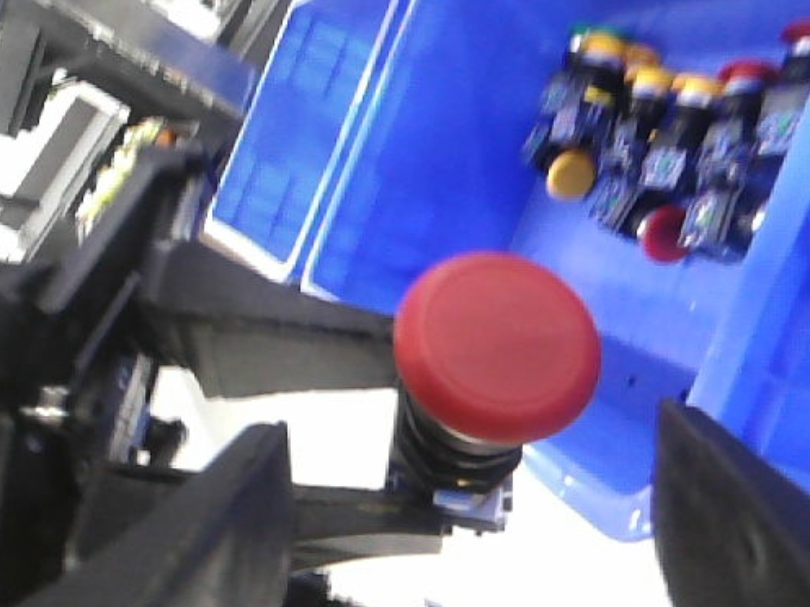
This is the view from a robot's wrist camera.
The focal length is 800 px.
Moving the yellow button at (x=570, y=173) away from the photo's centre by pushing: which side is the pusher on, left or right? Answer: left
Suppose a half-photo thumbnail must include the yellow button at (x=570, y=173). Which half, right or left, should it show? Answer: right
